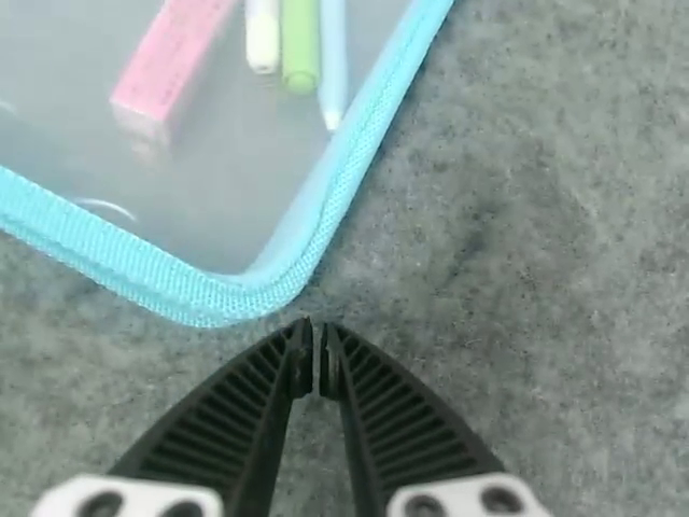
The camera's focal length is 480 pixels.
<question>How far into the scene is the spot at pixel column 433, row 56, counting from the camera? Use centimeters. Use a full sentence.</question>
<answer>From the viewpoint of this photo, the spot at pixel column 433, row 56 is 17.7 centimeters away.</answer>
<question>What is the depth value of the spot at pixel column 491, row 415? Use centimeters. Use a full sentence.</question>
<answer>The estimated depth of the spot at pixel column 491, row 415 from the camera is 15.5 centimeters.</answer>
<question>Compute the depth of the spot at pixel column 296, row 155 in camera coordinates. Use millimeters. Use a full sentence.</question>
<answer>In camera coordinates, the spot at pixel column 296, row 155 has a depth of 158 millimeters.</answer>
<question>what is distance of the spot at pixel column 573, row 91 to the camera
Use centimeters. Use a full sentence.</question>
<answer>From the viewpoint of this photo, the spot at pixel column 573, row 91 is 18.5 centimeters away.</answer>
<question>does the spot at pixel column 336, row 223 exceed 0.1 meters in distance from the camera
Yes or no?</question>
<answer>yes</answer>
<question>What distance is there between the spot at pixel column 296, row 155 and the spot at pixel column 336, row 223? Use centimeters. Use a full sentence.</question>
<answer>The direct distance between the spot at pixel column 296, row 155 and the spot at pixel column 336, row 223 works out to 2.7 centimeters.</answer>
